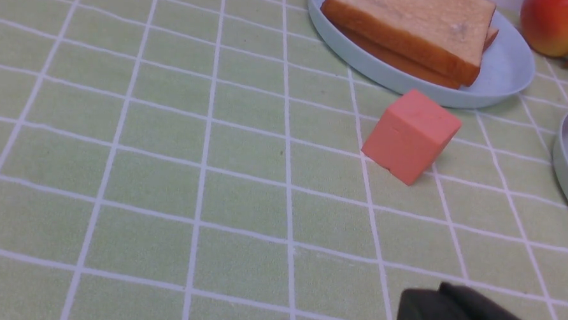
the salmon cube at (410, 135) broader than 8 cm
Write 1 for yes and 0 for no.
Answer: 0
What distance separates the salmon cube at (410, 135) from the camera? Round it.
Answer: 12 in
